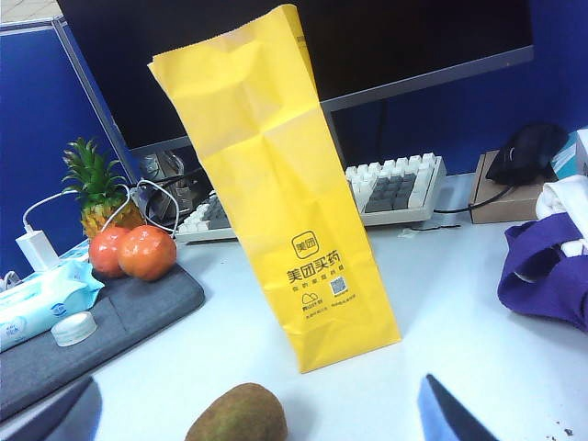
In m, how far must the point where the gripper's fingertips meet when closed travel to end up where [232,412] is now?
0.210

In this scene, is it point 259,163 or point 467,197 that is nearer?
point 259,163

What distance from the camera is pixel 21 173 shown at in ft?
2.586

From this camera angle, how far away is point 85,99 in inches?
36.32

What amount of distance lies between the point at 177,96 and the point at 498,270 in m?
0.336

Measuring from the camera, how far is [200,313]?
520 mm

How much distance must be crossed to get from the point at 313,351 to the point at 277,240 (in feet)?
0.358

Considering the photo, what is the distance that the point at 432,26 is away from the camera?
46.7 centimetres

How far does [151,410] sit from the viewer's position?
388 mm

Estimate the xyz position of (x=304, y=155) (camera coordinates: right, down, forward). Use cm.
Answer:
(0.4, -4.7, 30.6)

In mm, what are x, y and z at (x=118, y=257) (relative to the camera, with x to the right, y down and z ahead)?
(-247, 53, 575)

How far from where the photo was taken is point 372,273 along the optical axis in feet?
1.132

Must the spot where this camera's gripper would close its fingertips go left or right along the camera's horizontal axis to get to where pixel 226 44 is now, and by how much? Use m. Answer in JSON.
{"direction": "left", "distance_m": 0.039}

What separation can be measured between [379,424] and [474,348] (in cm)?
10.0

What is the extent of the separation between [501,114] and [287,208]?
16.80 inches

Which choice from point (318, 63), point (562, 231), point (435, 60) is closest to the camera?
point (562, 231)

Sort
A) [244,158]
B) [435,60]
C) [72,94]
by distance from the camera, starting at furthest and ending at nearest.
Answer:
[72,94] > [435,60] > [244,158]

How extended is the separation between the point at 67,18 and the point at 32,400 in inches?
21.27

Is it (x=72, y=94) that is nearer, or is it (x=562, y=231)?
(x=562, y=231)

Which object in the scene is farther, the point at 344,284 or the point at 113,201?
the point at 113,201

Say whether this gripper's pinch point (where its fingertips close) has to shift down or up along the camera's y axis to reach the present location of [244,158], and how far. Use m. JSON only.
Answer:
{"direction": "up", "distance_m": 0.081}

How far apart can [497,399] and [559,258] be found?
0.389 ft

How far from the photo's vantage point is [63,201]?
2.791 feet

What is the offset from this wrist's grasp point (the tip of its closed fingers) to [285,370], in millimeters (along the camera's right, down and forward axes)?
(-4, 100, 284)

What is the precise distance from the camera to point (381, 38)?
491mm

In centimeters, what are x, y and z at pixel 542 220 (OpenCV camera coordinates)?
(19.9, 0.1, 34.4)

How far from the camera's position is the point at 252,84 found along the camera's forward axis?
285mm
